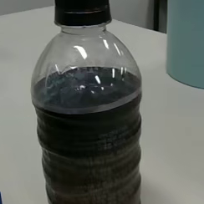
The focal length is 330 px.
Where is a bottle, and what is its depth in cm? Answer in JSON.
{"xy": [87, 121], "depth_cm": 18.0}
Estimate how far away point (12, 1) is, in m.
1.417
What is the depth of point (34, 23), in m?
0.815
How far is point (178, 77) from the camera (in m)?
0.496
